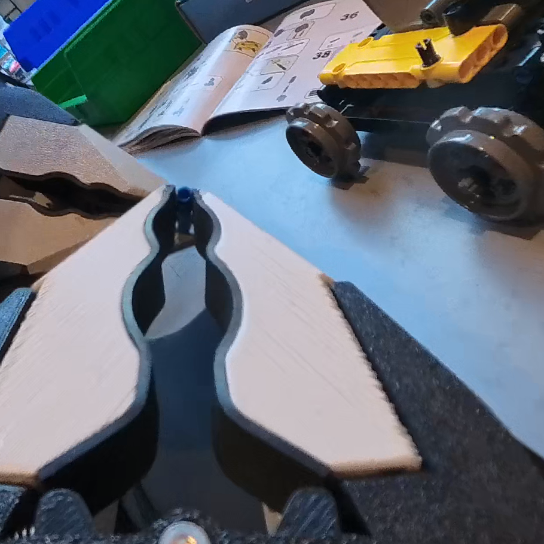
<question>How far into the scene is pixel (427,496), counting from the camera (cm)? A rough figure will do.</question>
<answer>About 7 cm</answer>
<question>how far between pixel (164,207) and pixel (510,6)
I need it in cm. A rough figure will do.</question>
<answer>About 13 cm</answer>
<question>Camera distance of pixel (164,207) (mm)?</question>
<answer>About 120 mm</answer>
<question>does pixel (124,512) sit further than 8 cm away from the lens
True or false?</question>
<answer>True</answer>
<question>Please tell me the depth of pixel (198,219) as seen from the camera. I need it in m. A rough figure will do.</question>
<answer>About 0.13 m</answer>
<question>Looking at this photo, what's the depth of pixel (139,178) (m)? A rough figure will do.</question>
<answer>About 0.16 m</answer>
